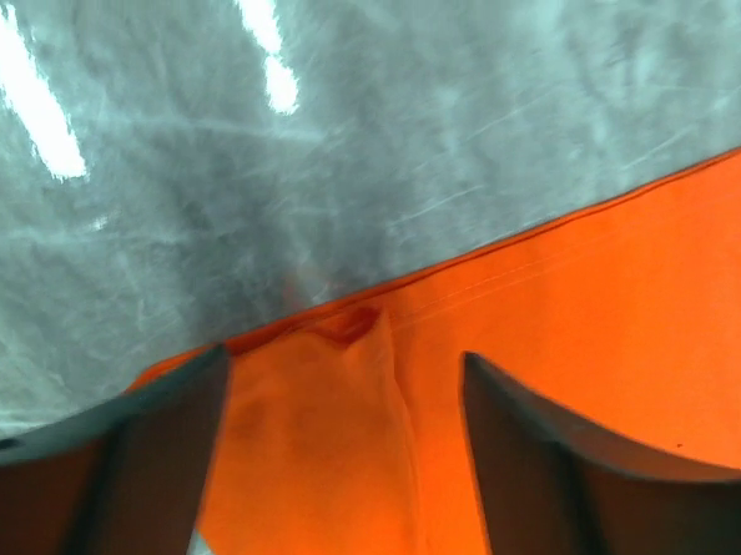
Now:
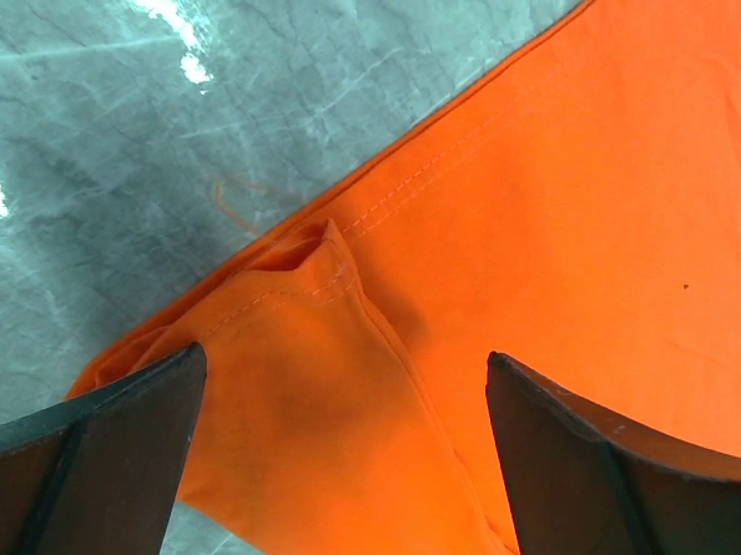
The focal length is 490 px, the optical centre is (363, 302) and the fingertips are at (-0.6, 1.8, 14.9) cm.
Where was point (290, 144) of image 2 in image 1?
[372, 237]
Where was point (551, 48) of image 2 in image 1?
[607, 216]
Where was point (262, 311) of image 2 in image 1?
[305, 364]
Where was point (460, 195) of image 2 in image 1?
[499, 314]
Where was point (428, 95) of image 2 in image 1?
[495, 227]
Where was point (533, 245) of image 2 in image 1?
[549, 371]
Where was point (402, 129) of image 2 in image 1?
[465, 248]
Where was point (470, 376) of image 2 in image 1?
[461, 470]
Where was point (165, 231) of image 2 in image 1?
[249, 279]
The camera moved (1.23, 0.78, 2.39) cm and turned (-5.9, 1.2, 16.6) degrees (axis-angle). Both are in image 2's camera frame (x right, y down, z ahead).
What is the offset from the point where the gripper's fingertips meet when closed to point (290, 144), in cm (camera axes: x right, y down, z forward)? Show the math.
In image 1: (372, 237)
Lens distortion: small
Without the rotation = (372, 237) rotated by (5.9, -1.2, -16.6) degrees = (335, 187)
Parallax in x = 335 − 290 = 45 px
Pixels from centre = 335 − 363 = -28 px
Depth = (focal length × move right − pixels from centre × move ahead) / parallax = (490 × 1.23 − (-28) × 2.39) / 45 = (602.7 − (-66.92)) / 45 = 669.62 / 45 = 14.9 cm
Right of the camera = (x − centre x) × depth / focal length = (290 − 363) × 14.9 / 490 = -2.2 cm
Down from the camera = (y − centre y) × depth / focal length = (144 − 302) × 14.9 / 490 = -4.8 cm
From the fingertips = (right, down, depth) − fingertips = (-2.2, -4.8, 14.9) − (-0.6, 1.8, 14.9) = (-1.6, -6.6, 0.0) cm
Between the fingers? no
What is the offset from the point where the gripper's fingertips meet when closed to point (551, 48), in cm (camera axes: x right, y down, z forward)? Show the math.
In image 1: (607, 216)
Lens distortion: small
Without the rotation = (607, 216) rotated by (5.9, -1.2, -16.6) degrees = (559, 98)
Parallax in y = 98 − 48 = 50 px
Pixels from centre = 98 − 302 = -204 px
Depth = (focal length × move down − pixels from centre × move ahead) / parallax = (490 × 0.78 − (-204) × 2.39) / 50 = (382.2 − (-487.56)) / 50 = 869.76 / 50 = 17.4 cm
Right of the camera = (x − centre x) × depth / focal length = (551 − 363) × 17.4 / 490 = 6.7 cm
Down from the camera = (y − centre y) × depth / focal length = (48 − 302) × 17.4 / 490 = -9.0 cm
From the fingertips = (right, down, depth) − fingertips = (6.7, -9.0, 17.4) − (-0.6, 1.8, 14.9) = (7.3, -10.8, 2.5) cm
Between the fingers? no
